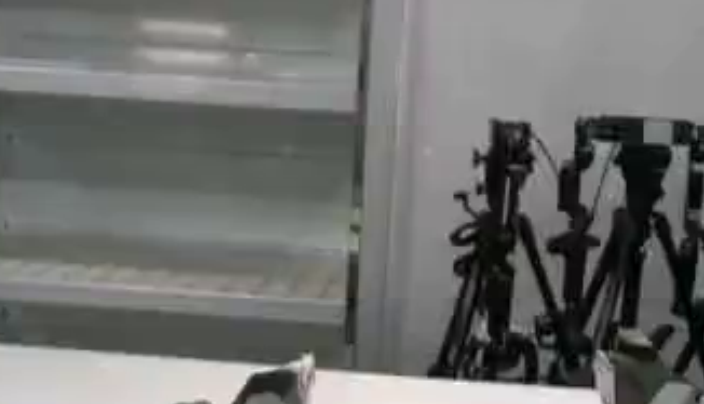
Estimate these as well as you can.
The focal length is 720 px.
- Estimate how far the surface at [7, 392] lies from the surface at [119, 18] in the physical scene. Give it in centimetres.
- approx. 115.8 cm
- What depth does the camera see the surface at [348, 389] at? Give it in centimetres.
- approx. 72.5 cm
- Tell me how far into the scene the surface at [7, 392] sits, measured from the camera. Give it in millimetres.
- approx. 712 mm
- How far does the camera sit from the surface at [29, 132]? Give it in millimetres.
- approx. 1705 mm
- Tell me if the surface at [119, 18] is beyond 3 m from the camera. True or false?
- false
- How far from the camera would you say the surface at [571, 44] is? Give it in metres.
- approx. 1.714 m
